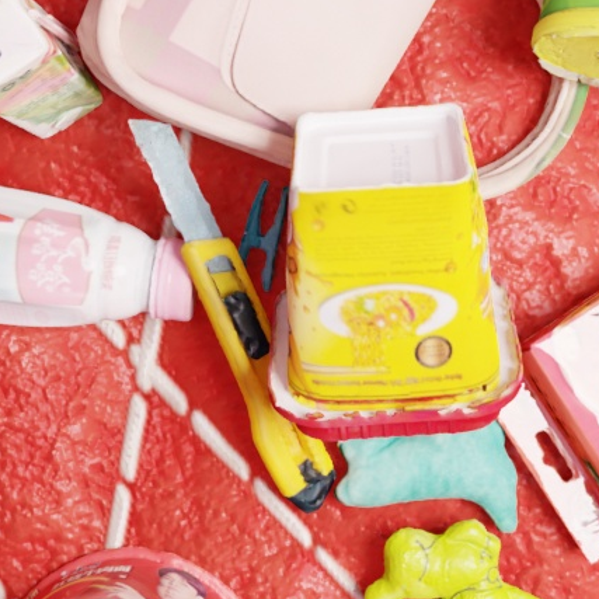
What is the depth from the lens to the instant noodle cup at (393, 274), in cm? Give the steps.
Edge pixels: (393, 108), (393, 435)
Physical span parallel to the image plane ≈ 14.8 cm
Apparent span = 435 - 108 = 327 px
Focal length ≈ 1290 px
Depth = focal length × physical span / apparent span = 1290 × 14.8 / 327 = 58.4 cm
